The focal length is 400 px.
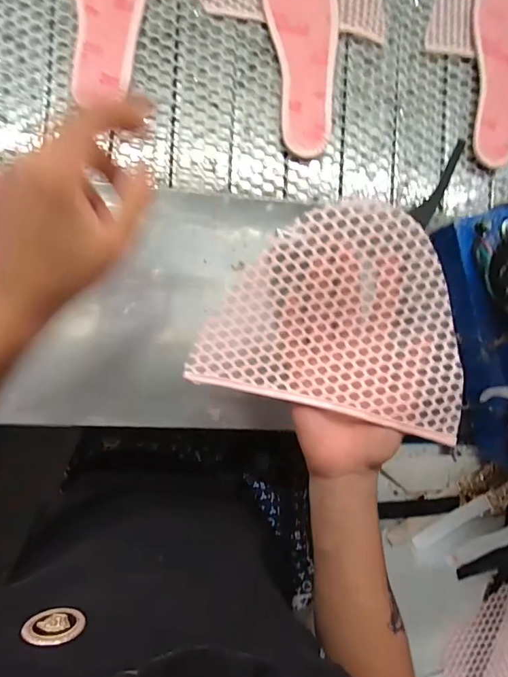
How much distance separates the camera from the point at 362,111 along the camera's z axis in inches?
19.38

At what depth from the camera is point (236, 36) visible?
1.552 feet

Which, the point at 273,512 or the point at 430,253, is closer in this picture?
the point at 430,253

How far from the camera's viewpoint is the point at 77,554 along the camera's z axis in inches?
11.34

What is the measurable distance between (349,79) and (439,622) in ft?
2.09

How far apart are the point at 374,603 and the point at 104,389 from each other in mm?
344

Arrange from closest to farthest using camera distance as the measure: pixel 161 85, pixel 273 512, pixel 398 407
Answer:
pixel 398 407 → pixel 161 85 → pixel 273 512

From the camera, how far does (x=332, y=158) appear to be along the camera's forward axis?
0.49 metres

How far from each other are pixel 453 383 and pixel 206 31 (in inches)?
17.95

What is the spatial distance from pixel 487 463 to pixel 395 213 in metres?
0.33

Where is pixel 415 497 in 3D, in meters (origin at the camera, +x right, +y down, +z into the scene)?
(0.186, 0.184, 0.462)

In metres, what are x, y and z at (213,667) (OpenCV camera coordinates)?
(-0.018, 0.146, 0.172)

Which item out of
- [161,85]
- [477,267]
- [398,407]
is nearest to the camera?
[398,407]

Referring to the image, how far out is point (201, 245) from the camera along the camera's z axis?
1.410 ft

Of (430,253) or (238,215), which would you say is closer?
(430,253)

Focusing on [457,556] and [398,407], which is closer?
[398,407]

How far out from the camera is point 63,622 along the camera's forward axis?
0.636 ft

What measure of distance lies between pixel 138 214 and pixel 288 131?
29.0 cm

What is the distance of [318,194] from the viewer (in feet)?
1.60

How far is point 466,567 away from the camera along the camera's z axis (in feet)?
1.52

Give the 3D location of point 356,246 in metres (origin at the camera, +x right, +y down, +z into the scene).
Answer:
(0.076, -0.068, 0.305)

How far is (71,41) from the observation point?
44.1cm

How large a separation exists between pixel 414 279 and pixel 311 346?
94 mm
